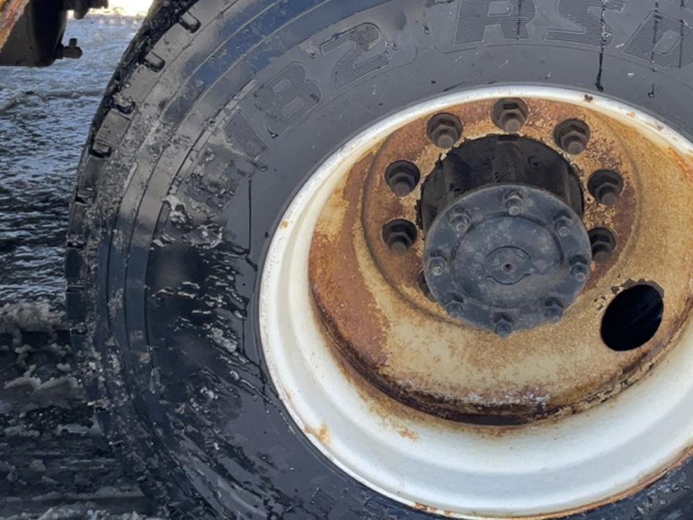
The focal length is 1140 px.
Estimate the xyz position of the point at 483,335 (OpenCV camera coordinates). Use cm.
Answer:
(26, 14, 218)

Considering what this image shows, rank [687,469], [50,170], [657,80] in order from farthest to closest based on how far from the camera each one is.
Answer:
[50,170] > [687,469] > [657,80]

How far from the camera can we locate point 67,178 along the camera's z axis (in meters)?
3.94

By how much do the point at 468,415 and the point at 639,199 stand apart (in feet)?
1.70

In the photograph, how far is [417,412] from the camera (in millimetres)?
2114

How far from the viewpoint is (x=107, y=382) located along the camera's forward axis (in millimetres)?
1965

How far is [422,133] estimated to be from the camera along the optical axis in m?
2.01

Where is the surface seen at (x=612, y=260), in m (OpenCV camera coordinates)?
(0.50, 0.00, 2.12)

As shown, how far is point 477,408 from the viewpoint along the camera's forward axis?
218cm

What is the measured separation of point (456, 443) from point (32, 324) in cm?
150

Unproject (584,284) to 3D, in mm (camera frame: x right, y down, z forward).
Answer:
(409, 44, 1935)

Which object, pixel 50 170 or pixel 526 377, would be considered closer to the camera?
pixel 526 377

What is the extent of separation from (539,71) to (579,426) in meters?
0.73

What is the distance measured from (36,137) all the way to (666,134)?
9.78 ft

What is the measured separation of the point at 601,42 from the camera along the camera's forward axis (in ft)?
5.32

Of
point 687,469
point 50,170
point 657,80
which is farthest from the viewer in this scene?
point 50,170

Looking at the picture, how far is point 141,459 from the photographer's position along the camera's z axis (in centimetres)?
203

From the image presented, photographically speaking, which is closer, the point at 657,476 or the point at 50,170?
the point at 657,476

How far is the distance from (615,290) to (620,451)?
31 cm

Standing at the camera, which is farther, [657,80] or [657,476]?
[657,476]

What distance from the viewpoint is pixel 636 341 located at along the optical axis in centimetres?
213

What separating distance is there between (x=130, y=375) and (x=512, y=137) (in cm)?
76

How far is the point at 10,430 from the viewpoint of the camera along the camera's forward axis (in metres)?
2.76
